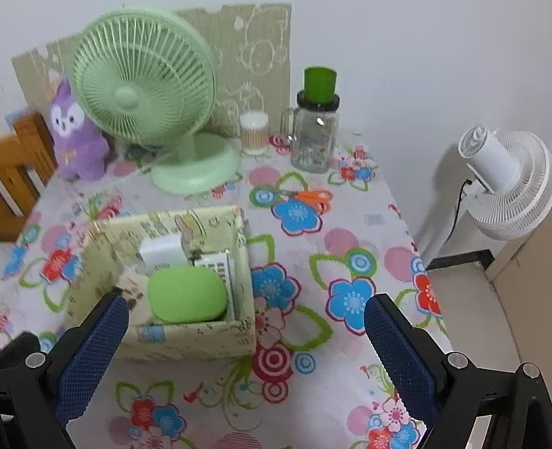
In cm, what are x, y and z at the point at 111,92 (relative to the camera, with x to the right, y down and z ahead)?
(-20.7, -16.8, 31.4)

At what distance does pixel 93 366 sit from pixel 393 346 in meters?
0.097

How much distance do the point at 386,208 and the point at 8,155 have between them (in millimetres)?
871

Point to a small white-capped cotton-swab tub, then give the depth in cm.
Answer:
(253, 133), 54.5 cm

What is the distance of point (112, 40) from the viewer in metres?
0.266

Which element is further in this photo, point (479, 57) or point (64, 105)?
point (479, 57)

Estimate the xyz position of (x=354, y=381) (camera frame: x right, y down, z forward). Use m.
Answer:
(0.096, 0.184, 0.311)

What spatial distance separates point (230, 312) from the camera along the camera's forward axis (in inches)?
13.38

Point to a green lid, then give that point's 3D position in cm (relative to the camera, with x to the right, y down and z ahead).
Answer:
(320,85), at (7.3, -21.4, 42.9)

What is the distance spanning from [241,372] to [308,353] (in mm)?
83

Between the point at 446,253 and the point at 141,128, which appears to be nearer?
the point at 141,128

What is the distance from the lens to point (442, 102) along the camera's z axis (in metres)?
0.613

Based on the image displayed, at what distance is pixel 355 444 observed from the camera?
260 mm

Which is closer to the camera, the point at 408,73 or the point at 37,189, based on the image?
the point at 408,73

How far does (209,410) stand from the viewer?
0.935 ft

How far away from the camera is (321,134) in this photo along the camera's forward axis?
48.4cm

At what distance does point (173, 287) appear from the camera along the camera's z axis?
0.328m

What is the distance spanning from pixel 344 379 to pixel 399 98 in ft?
1.913

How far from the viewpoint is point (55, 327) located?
32.8 cm
